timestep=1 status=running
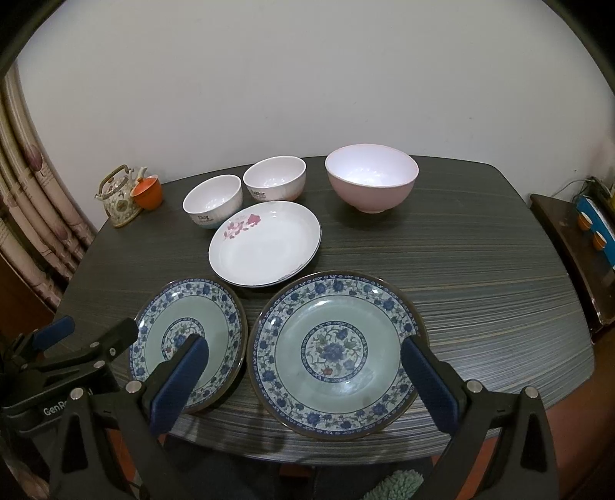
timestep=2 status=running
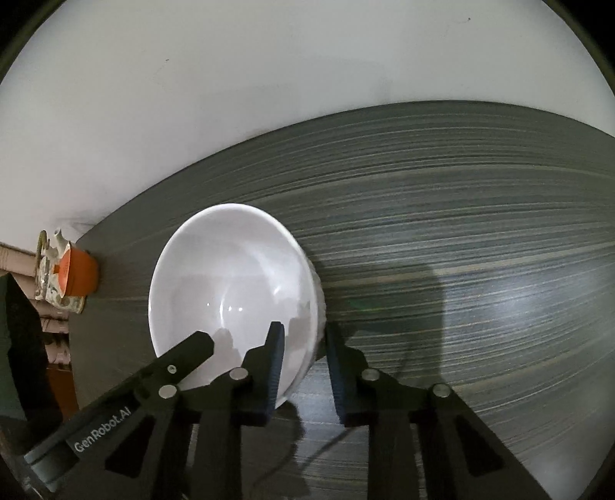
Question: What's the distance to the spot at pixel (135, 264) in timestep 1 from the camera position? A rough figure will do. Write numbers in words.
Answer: three hundred ninety millimetres

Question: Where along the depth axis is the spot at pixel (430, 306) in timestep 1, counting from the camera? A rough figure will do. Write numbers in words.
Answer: two hundred sixty-five millimetres

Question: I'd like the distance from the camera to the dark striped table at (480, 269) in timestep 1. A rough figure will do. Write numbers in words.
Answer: two hundred eighty-four millimetres

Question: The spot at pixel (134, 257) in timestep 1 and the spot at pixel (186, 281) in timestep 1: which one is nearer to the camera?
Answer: the spot at pixel (186, 281) in timestep 1

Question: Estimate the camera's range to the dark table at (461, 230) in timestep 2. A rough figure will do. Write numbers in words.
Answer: one hundred thirty-four millimetres

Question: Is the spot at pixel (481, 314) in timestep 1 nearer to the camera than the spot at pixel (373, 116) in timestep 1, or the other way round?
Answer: the spot at pixel (481, 314) in timestep 1

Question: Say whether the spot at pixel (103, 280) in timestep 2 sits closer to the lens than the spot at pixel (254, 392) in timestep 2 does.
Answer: no

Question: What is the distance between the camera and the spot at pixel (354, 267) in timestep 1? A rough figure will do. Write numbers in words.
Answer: three hundred seventeen millimetres

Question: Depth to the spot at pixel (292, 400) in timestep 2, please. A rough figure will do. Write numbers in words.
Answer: one hundred forty-eight millimetres

